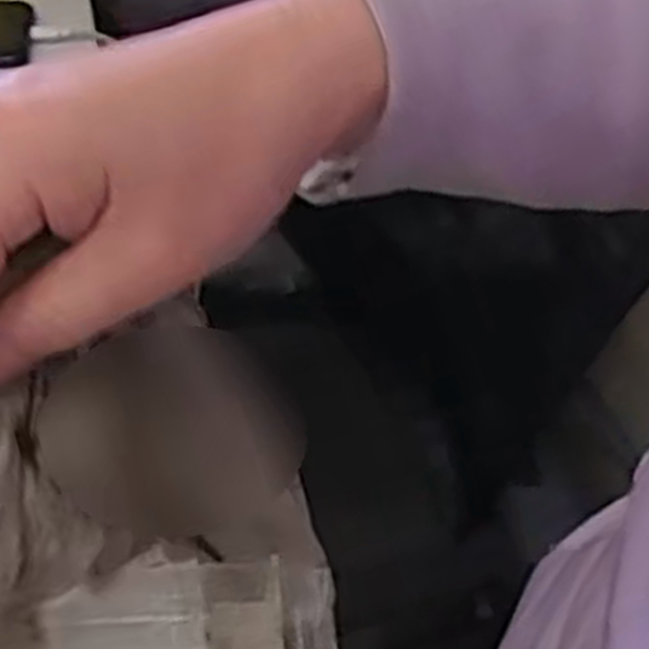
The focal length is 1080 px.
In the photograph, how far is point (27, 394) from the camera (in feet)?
0.899

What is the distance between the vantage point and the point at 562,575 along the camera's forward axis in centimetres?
41.6

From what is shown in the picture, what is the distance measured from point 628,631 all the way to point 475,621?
0.712 m

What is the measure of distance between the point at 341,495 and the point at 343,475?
0.066 ft

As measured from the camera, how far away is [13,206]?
0.234 meters

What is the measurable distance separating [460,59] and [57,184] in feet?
0.370

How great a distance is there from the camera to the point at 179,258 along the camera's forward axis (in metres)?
0.254

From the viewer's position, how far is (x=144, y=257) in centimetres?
25.1

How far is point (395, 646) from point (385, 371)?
10.60 inches

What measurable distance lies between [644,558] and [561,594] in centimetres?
10.7

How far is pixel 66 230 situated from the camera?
0.249 m

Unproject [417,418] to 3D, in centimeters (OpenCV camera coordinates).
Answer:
(9.4, 9.6, 108.8)

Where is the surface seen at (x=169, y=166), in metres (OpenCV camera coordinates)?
(-0.035, -0.035, 0.244)

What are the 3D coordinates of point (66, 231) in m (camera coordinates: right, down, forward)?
(-0.059, -0.021, 0.249)

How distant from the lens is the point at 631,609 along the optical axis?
0.293 meters

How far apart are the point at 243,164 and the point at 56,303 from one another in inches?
2.14

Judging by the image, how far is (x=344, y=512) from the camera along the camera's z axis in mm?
1074

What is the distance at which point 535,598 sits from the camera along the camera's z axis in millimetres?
420
